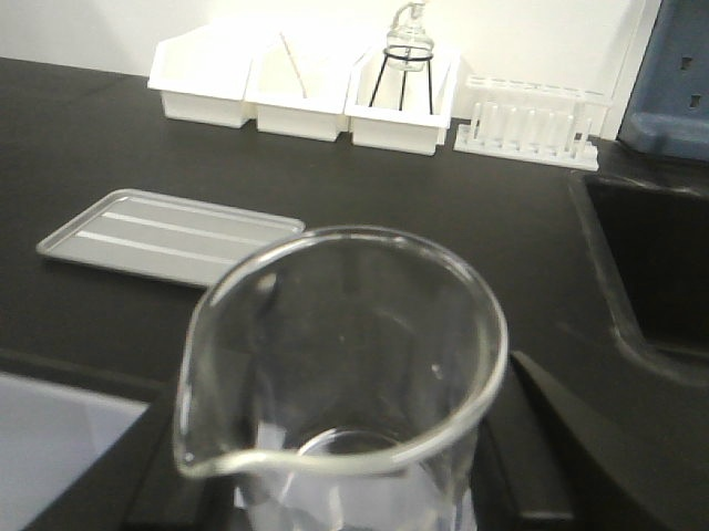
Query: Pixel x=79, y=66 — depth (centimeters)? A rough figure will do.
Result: About 113 centimeters
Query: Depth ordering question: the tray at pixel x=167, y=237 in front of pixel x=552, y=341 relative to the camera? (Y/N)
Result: N
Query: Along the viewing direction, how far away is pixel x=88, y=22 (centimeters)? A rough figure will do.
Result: About 108 centimeters
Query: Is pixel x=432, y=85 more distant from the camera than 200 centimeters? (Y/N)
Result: N
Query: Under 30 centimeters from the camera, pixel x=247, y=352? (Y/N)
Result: Y
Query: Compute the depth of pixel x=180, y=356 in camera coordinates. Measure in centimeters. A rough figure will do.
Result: About 44 centimeters
